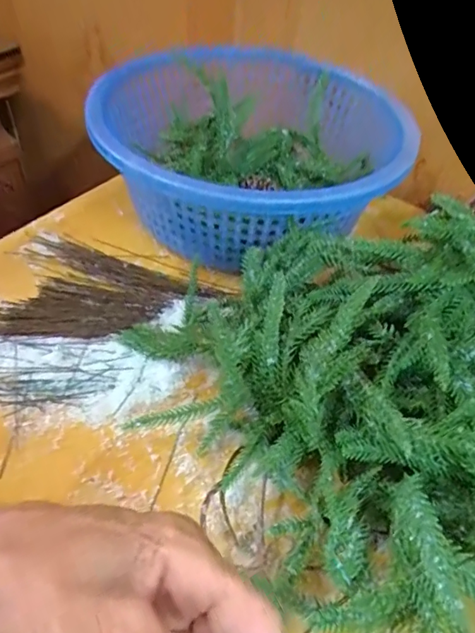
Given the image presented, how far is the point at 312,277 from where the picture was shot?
12.90 inches

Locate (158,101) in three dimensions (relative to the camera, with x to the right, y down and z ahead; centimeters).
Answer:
(-8.2, -22.3, 52.3)

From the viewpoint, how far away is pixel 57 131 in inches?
32.17

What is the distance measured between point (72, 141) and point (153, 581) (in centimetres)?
85.1

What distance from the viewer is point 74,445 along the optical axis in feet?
1.046

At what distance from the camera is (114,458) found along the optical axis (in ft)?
1.040

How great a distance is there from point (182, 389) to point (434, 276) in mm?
181

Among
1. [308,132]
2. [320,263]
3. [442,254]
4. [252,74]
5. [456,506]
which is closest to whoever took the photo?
[456,506]

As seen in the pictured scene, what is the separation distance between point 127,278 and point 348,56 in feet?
1.298

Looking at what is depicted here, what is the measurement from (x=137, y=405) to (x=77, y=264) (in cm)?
15.3

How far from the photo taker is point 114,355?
362 millimetres

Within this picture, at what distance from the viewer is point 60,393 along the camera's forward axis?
341 mm

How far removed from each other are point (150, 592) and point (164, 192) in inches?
10.45

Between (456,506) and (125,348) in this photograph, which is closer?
(456,506)

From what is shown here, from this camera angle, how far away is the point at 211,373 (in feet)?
1.213

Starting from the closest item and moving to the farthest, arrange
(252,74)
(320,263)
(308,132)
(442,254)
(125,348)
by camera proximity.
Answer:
(442,254) < (320,263) < (125,348) < (308,132) < (252,74)

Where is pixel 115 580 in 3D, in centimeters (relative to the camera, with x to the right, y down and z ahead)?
(-3.9, 8.4, 16.0)

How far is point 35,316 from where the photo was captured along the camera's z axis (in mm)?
385

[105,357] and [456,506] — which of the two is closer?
[456,506]

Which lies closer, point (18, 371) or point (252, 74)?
point (18, 371)

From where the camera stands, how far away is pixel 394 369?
27.7 centimetres

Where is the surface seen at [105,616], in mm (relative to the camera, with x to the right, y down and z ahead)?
(-39, 89, 149)

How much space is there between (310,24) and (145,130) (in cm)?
21.0
